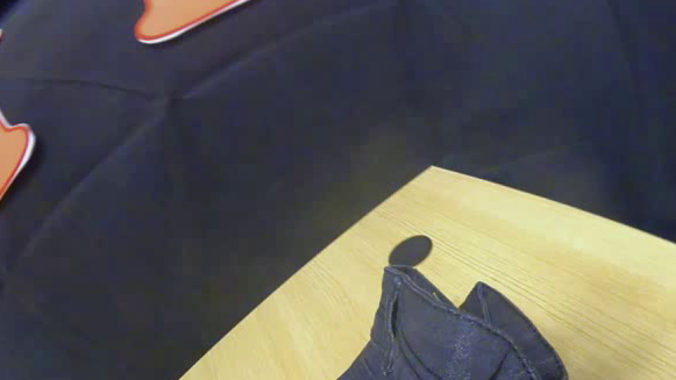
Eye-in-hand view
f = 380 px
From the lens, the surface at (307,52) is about 382 millimetres away.
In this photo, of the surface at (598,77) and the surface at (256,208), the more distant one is the surface at (598,77).
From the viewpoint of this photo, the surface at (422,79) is 444 millimetres away.
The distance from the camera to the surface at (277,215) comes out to 430 millimetres.
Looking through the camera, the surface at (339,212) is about 466 millimetres away.
